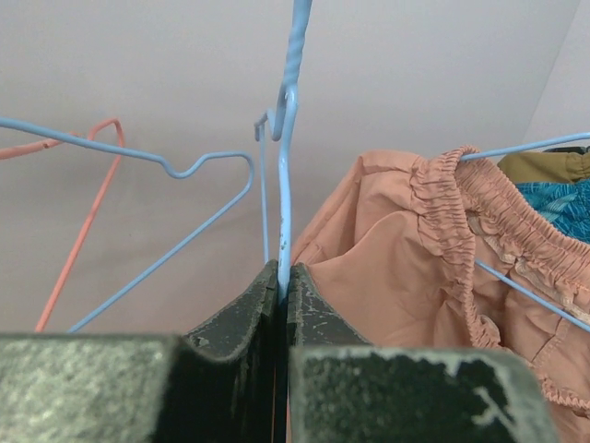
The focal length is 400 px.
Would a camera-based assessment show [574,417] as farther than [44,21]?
No

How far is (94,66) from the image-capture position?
31.8 centimetres

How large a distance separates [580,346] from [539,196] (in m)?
0.112

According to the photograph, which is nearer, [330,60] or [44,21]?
[44,21]

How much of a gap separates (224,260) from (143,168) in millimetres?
148

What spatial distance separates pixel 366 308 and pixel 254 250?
0.633 feet

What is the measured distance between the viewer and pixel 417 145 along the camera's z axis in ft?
1.813

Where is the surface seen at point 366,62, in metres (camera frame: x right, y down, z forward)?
(0.081, -0.180, 0.448)

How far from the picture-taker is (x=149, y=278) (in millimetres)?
431

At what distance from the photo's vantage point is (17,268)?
13.99 inches

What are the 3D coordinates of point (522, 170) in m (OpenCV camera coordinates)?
(0.203, -0.046, 0.348)

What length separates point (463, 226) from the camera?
0.270 metres

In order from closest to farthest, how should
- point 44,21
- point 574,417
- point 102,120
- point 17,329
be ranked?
point 574,417
point 44,21
point 102,120
point 17,329

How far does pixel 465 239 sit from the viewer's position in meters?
0.271

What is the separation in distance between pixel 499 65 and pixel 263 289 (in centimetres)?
59.2

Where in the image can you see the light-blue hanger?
(283, 185)

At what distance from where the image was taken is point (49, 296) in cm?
38.1

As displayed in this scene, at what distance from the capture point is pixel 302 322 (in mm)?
88
